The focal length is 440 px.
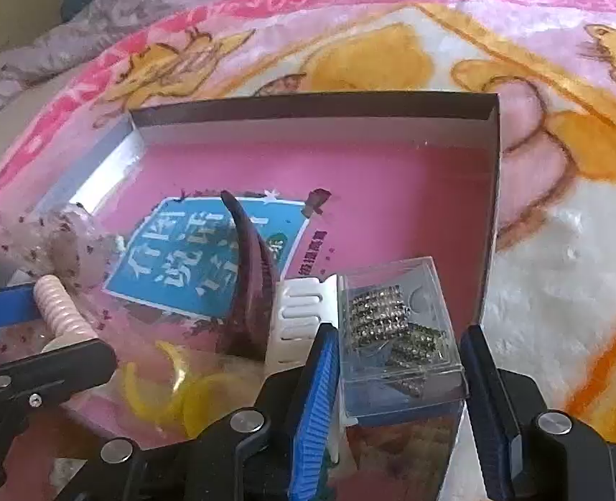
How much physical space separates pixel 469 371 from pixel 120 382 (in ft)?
0.511

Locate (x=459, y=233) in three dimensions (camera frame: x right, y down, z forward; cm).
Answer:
(7.5, -0.8, 21.2)

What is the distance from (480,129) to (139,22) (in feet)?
2.545

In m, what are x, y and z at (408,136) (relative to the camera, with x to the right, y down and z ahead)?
(0.062, -0.071, 0.264)

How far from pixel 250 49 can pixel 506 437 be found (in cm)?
48.1

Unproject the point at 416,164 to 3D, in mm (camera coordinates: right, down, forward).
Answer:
(64, -51, 255)

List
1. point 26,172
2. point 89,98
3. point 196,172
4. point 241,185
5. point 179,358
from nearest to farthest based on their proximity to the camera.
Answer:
1. point 179,358
2. point 241,185
3. point 196,172
4. point 26,172
5. point 89,98

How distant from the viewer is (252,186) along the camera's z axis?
0.930 feet

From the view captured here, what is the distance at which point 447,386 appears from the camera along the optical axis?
0.339ft

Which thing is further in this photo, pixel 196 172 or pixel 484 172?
pixel 196 172

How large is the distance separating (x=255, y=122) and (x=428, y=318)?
0.233m

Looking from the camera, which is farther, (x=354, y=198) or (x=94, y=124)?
(x=94, y=124)

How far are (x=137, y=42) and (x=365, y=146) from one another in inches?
19.34

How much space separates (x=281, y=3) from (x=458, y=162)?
45.0cm

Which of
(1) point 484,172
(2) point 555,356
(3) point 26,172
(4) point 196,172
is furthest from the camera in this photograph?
(3) point 26,172

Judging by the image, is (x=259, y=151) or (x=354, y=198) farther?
(x=259, y=151)

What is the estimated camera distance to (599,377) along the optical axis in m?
0.140

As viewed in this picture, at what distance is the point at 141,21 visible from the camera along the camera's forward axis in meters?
0.750

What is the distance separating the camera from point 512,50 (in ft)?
1.088

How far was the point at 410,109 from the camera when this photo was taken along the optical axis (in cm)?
25.5

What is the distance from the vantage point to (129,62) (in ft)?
1.837

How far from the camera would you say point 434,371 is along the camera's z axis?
4.14 inches

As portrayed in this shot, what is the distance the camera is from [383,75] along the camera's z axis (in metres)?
0.345
